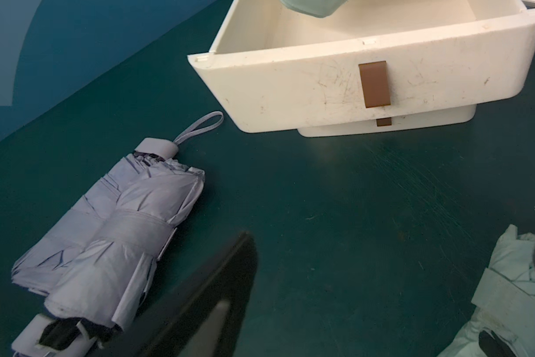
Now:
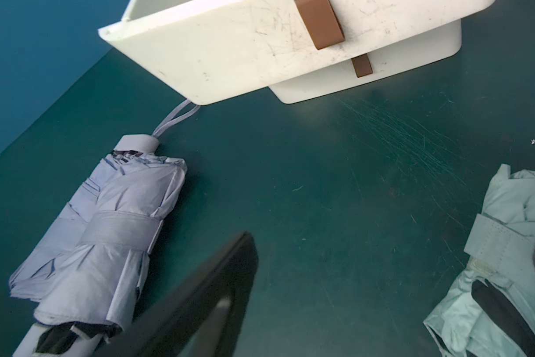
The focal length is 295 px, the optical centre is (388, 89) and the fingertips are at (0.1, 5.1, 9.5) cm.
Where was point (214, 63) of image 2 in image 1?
[273, 100]
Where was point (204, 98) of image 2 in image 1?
[252, 127]
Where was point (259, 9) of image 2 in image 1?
[328, 66]
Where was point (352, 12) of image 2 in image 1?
[401, 81]
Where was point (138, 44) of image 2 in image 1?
[219, 75]
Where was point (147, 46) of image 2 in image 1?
[225, 78]
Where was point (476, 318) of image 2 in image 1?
out of view
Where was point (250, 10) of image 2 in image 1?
[321, 66]
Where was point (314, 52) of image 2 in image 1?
[360, 107]
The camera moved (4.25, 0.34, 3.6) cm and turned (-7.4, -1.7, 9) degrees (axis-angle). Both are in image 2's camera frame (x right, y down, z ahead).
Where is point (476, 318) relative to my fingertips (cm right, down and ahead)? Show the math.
Same point in image 1: out of view, so can't triangulate
Depth ~ 19.6 cm
Right of the camera ~ 5.9 cm
Down from the camera ~ 14.2 cm
Offset = (right, down, depth) - fingertips = (5.9, 14.2, 19.6) - (0.1, 5.1, 9.5) = (5.8, 9.1, 10.1) cm
Would closing now pinch that exact spot? no
